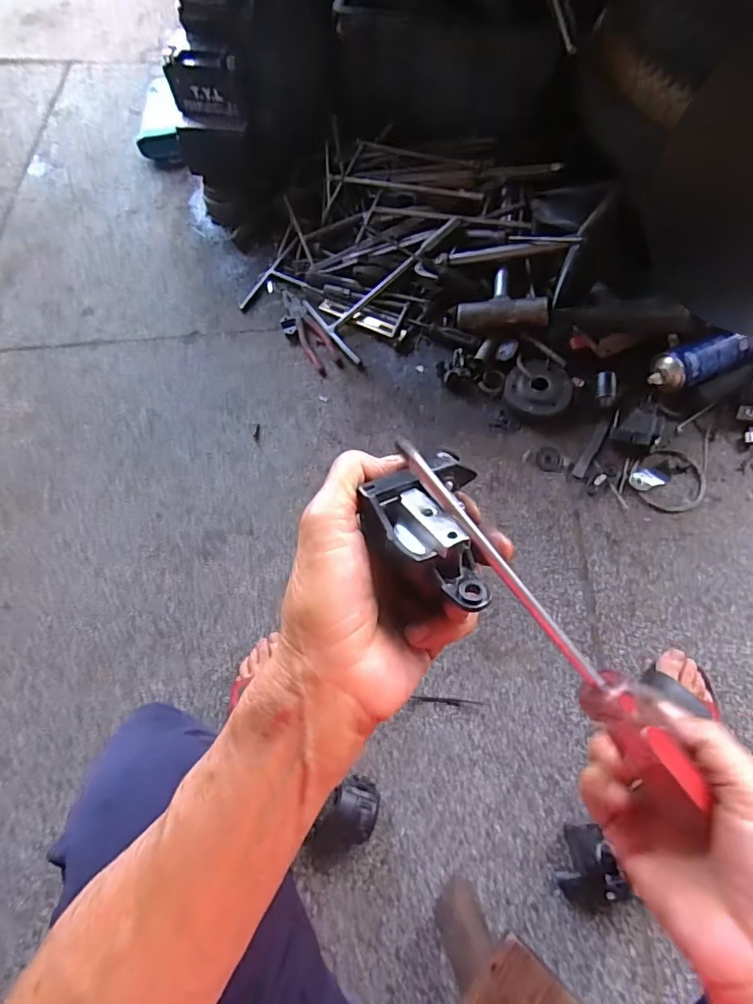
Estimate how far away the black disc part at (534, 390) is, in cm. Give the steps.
Edges: (502, 390), (574, 390)
True size across the view ≈ 11.4 cm
Size in pixels = 574 - 502 = 72 px
Focal length ≈ 520 px
Distance from the camera = focal length × true size / size in pixels = 520 × 11.4 / 72 = 82.3 cm
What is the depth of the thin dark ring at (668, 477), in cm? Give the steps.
Edges: (627, 481), (706, 481)
True size across the view ≈ 11.7 cm
Size in pixels = 706 - 627 = 79 px
Distance from the camera = focal length × true size / size in pixels = 520 × 11.7 / 79 = 77.0 cm
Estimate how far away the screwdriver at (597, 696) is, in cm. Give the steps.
Edges: (413, 447), (690, 834)
True size across the view ≈ 21.1 cm
Size in pixels = √((690 - 413)² + (834 - 447)²) = 476 px
Distance from the camera = focal length × true size / size in pixels = 520 × 21.1 / 476 = 23.1 cm
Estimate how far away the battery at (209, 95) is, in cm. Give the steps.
Edges: (166, 59), (245, 127)
True size across the view ≈ 19.0 cm
Size in pixels = √((245 - 166)² + (127 - 59)²) = 104 px
Distance from the camera = focal length × true size / size in pixels = 520 × 19.0 / 104 = 95.0 cm
